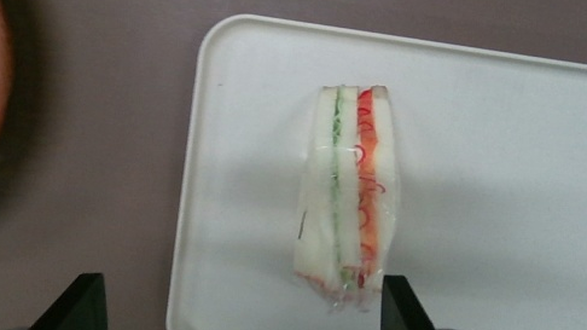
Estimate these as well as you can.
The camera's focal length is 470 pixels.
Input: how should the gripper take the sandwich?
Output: Gently, by the sides, without squashing it.
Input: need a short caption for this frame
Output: A wrapped sandwich lies on a pale tray, seen from above.
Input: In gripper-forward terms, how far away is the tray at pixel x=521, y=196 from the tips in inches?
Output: To be level with the tray at pixel x=521, y=196, the gripper must still advance 6.9in.
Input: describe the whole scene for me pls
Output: A sandwich in clear wrap, with green and orange-red fillings, lies on a white tray over a brownish surface. Two dark gripper tips show at the bottom, and part of a reddish-brown object is cut off at the left edge.
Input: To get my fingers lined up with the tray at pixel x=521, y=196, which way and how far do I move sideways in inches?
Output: The sideways correction needed to align the end effector with the tray at pixel x=521, y=196 is 7.4in to the right.
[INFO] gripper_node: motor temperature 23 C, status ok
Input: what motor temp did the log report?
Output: The log reported a motor temperature of 23 C.
